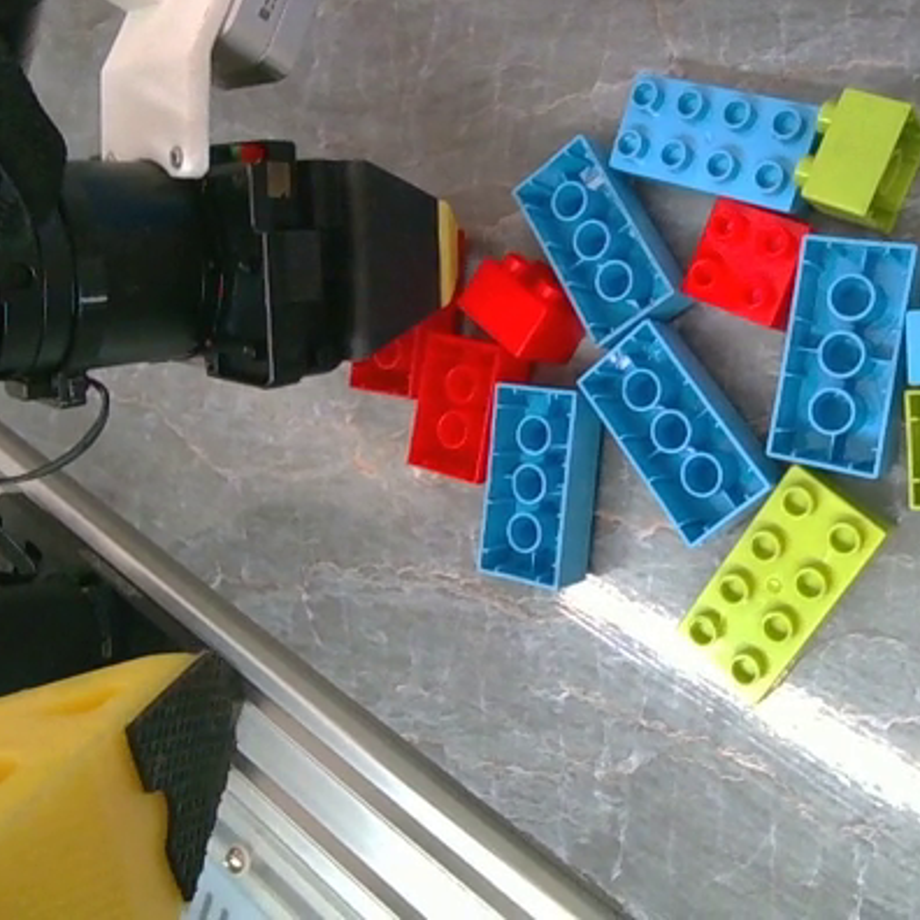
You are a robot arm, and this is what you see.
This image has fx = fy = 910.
Operator: Suppose the yellow-green lego at [805, 547] is dragged straight away from the small blue brick at [660, 407]. Which way does it move in the camera's view, right or left?
Robot: Right.
Operator: To put the small blue brick at [660, 407] on the opposite side of the yellow-green lego at [805, 547] in the camera's view, should it be moved left or right?
Robot: Right.
Operator: If a level laser beam moves upward across the image from its bottom, which of the yellow-green lego at [805, 547] or the small blue brick at [660, 407] does it cross first?
Robot: The yellow-green lego.
